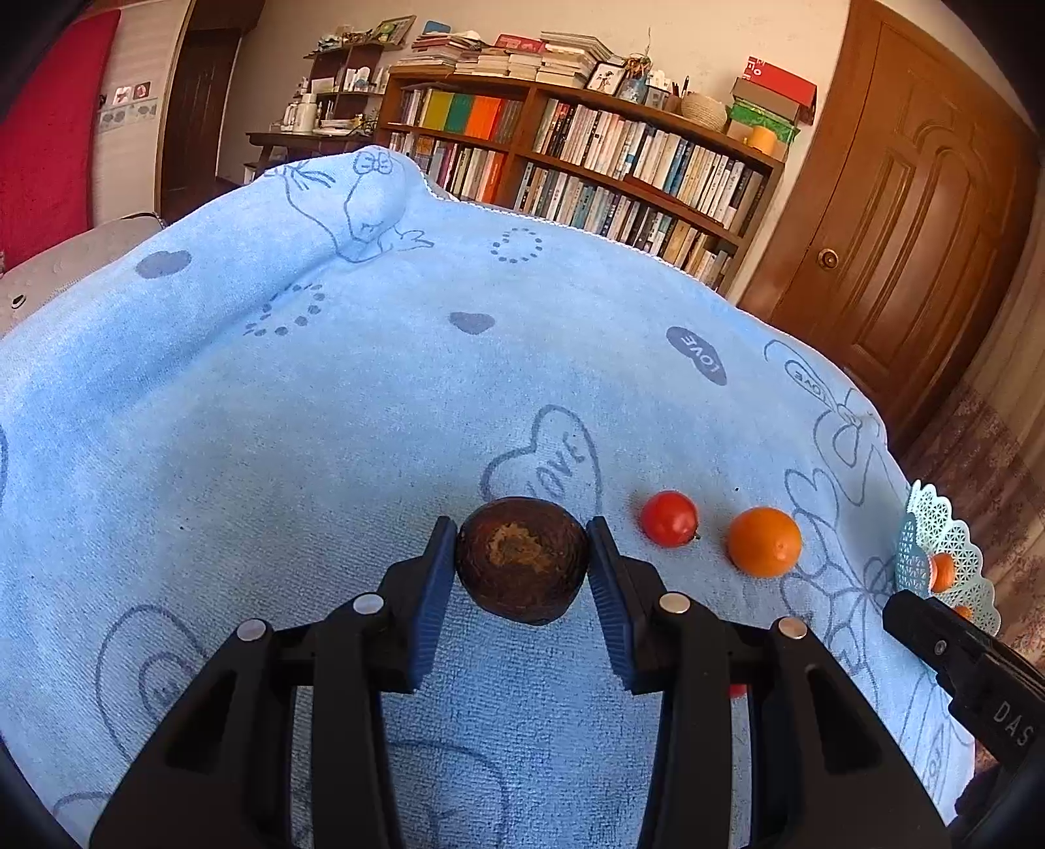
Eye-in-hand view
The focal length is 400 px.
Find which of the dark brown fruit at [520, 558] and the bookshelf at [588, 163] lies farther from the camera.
I'd go with the bookshelf.

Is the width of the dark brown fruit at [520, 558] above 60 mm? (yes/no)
no

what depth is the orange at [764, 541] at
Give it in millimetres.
About 163 mm.

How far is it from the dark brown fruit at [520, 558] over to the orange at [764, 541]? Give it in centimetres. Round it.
Estimated: 13 cm.

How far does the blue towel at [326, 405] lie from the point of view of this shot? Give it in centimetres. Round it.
Approximately 17 cm.

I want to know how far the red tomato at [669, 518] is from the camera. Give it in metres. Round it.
0.17 m or so.

